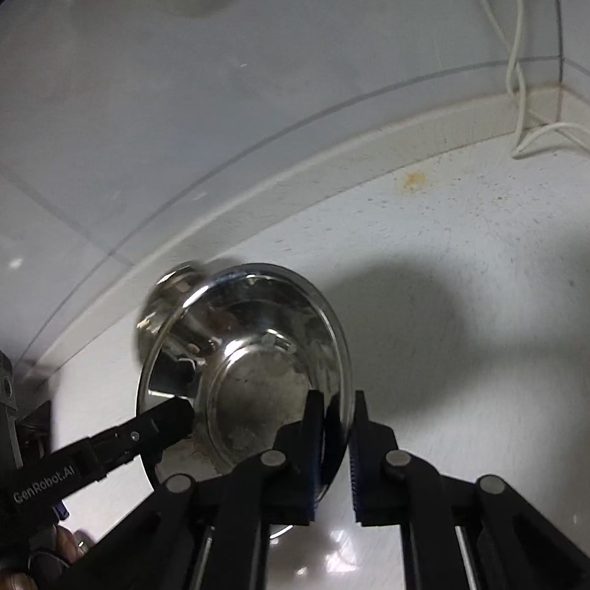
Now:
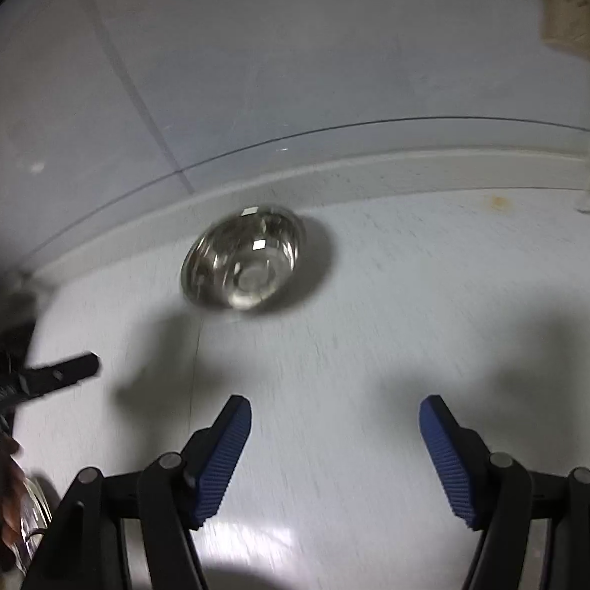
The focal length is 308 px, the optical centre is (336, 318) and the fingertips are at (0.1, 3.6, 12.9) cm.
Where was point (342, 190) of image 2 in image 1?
[251, 224]
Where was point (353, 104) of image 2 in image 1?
[222, 144]
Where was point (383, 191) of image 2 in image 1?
[290, 211]
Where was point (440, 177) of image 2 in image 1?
[339, 177]
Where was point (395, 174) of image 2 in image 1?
[292, 191]
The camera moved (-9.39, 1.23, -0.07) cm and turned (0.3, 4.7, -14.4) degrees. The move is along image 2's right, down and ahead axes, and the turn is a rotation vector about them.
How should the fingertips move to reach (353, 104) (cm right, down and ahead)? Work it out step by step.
In image 1: (222, 144)
Lens distortion: too large to triangulate
Depth ≈ 22.4 cm
Right of the camera ≈ 1.4 cm
Down from the camera ≈ -18.9 cm
Offset = (right, down, depth) - fingertips = (1.4, -18.9, 22.4) - (0.1, 3.6, 12.9) = (1.3, -22.5, 9.5) cm
If I closed now, would that point be between the fingertips? no
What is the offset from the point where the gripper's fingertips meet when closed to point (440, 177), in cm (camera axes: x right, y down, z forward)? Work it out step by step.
In image 1: (339, 177)
Lens distortion: too large to triangulate
Depth ≈ 28.6 cm
Right of the camera ≈ 10.8 cm
Down from the camera ≈ -14.8 cm
Offset = (right, down, depth) - fingertips = (10.8, -14.8, 28.6) - (0.1, 3.6, 12.9) = (10.7, -18.4, 15.7) cm
If I closed now, would that point be between the fingertips? no
